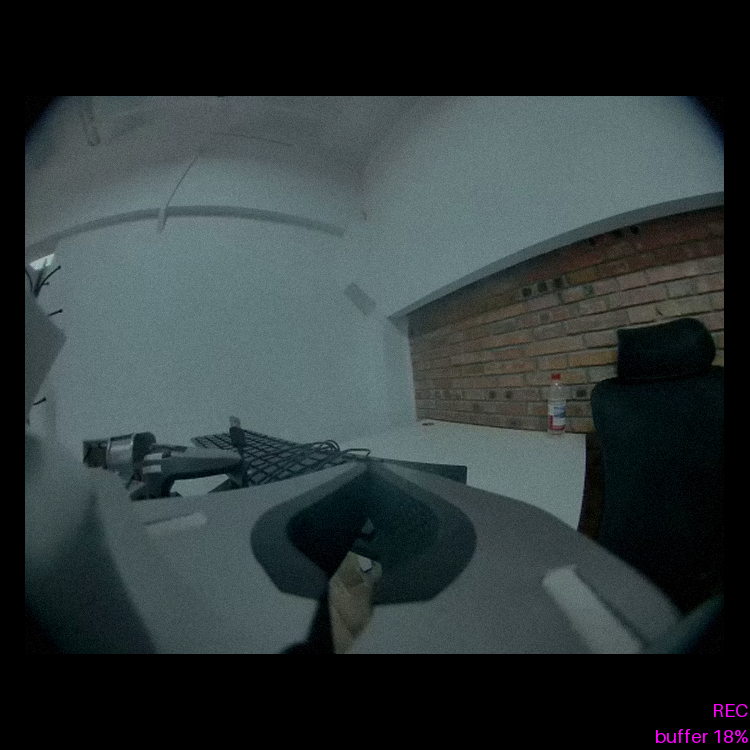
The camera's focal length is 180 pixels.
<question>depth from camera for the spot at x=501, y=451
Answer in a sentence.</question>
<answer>In this image, the depth of the spot at x=501, y=451 is roughly 21.2 inches.</answer>
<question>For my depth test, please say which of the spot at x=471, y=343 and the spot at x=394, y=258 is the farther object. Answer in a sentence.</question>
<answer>Ranking the spot at x=471, y=343 and the spot at x=394, y=258 by depth, the farther comes out as the spot at x=394, y=258.</answer>
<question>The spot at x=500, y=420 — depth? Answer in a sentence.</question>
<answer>From the lens, the spot at x=500, y=420 is about 30.1 inches away.</answer>
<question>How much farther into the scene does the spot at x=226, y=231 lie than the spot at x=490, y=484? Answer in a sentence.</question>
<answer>Compared with the spot at x=490, y=484, the spot at x=226, y=231 is farther from the lens by 19.3 inches.</answer>
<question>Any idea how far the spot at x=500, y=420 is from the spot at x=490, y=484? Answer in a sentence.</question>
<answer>The straight-line distance between the spot at x=500, y=420 and the spot at x=490, y=484 is 19.5 inches.</answer>
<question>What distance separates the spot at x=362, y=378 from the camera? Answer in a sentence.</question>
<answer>In camera coordinates, the spot at x=362, y=378 has a depth of 47.3 inches.</answer>
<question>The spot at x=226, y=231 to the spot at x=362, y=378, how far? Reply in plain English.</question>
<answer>Straight-line distance, the spot at x=226, y=231 to the spot at x=362, y=378: 55.7 inches.</answer>
